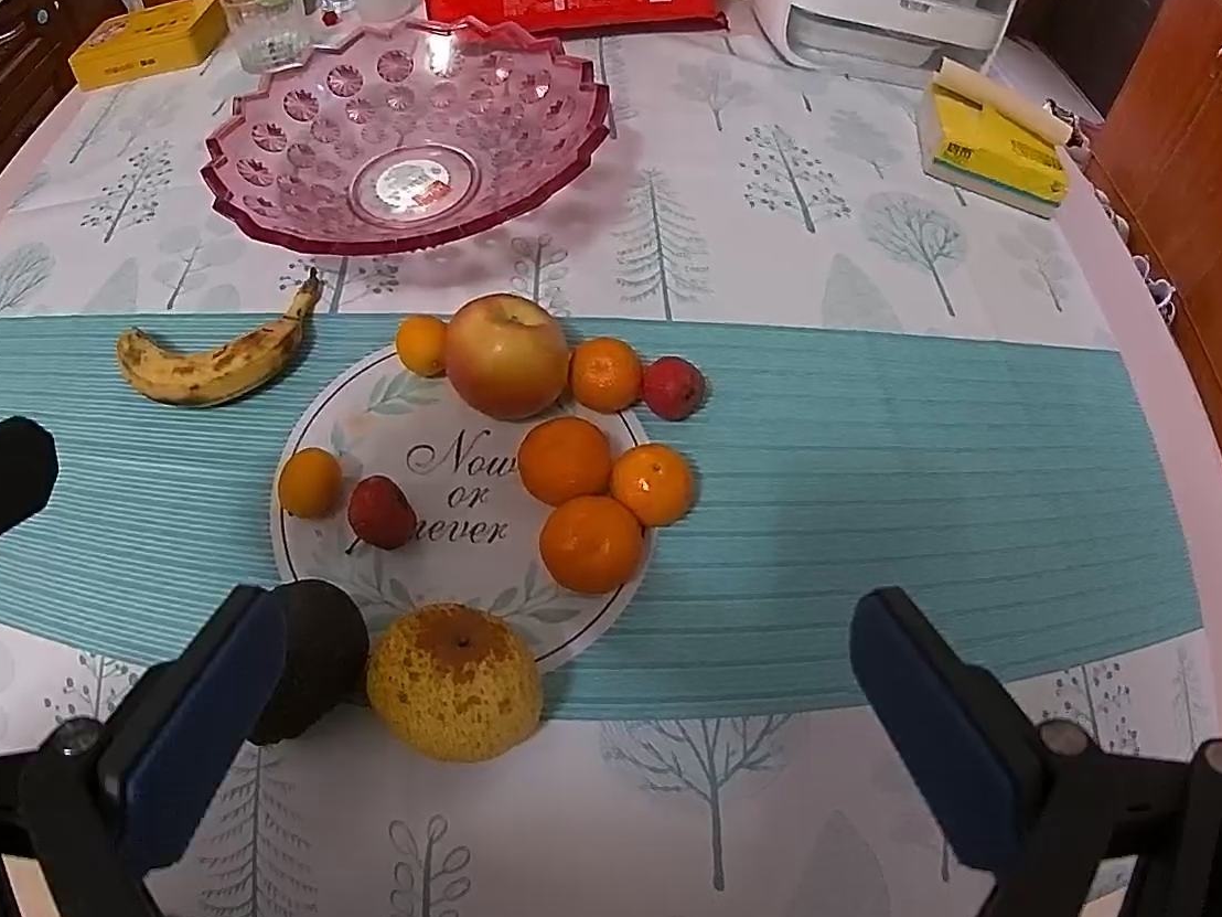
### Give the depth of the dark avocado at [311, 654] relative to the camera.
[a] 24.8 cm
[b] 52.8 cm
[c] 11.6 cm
a

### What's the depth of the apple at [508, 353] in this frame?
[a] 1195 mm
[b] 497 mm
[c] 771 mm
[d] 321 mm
d

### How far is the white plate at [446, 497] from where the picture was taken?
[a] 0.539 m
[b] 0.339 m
b

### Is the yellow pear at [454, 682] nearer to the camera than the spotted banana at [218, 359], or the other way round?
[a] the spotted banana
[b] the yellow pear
b

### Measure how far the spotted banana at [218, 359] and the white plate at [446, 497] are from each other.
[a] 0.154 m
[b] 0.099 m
a

